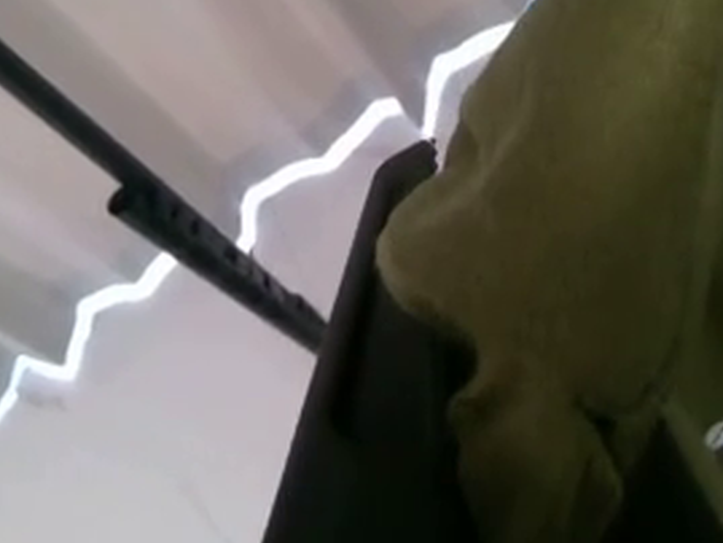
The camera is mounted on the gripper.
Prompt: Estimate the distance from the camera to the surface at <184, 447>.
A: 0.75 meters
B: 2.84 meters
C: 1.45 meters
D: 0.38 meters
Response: C

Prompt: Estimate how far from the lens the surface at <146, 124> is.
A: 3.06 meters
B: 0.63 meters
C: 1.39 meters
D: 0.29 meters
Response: C

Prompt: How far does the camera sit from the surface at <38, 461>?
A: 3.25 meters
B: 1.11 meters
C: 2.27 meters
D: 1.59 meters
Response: D

